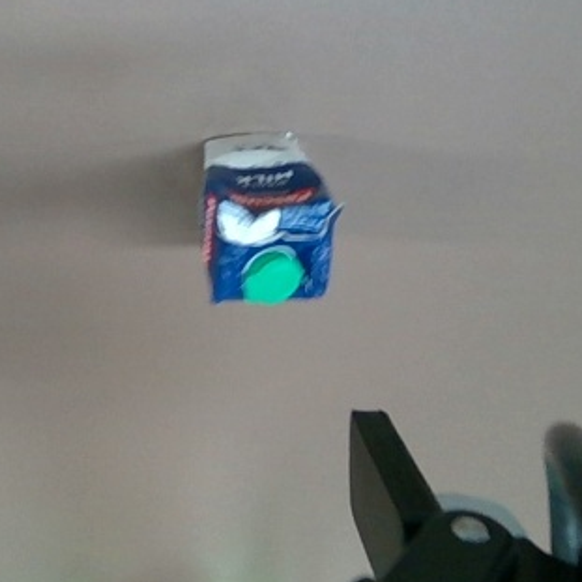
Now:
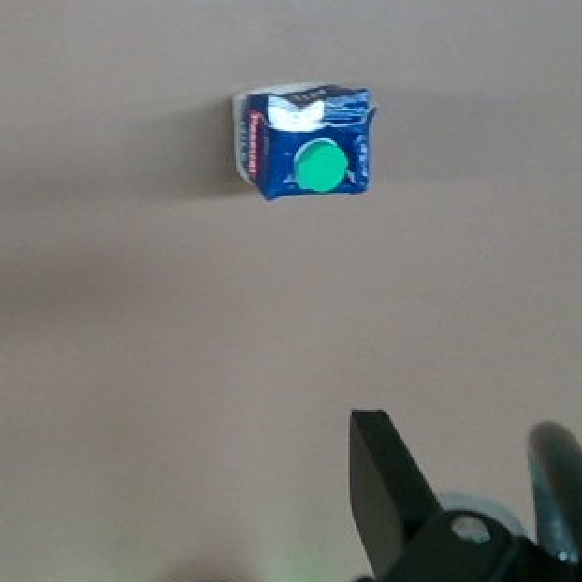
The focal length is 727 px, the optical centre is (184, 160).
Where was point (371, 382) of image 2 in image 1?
[333, 437]
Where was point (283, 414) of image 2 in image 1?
[240, 462]
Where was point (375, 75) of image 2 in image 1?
[359, 128]
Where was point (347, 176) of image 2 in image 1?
[301, 285]
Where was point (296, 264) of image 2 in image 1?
[262, 317]
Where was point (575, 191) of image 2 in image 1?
[565, 260]
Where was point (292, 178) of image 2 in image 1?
[240, 290]
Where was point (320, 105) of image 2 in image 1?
[276, 216]
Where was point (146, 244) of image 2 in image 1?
[106, 287]
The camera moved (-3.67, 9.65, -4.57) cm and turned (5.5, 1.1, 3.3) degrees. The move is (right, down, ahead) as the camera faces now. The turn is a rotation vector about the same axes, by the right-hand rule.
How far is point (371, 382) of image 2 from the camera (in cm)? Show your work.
Same point in image 1: (333, 437)
Lens distortion: small
Without the rotation = (333, 437) rotated by (-5.5, -1.1, -3.3) degrees = (343, 510)
Parallax in y = 510 - 382 = 128 px
Pixels from centre = 510 - 160 = 350 px
Depth = (focal length · move down - pixels from centre · move ahead) / parallax = (727 · 9.65 - 350 · (-4.57)) / 128 = (7015.55 - (-1599.5)) / 128 = 8615.05 / 128 = 67.3 cm
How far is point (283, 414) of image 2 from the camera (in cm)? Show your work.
Same point in image 1: (240, 462)
Lens distortion: small
Without the rotation = (240, 462) rotated by (-5.5, -1.1, -3.3) degrees = (248, 543)
Parallax in y = 543 - 414 = 129 px
Pixels from centre = 543 - 160 = 383 px
Depth = (focal length · move down - pixels from centre · move ahead) / parallax = (727 · 9.65 - 383 · (-4.57)) / 129 = (7015.55 - (-1750.31)) / 129 = 8765.86 / 129 = 68.0 cm
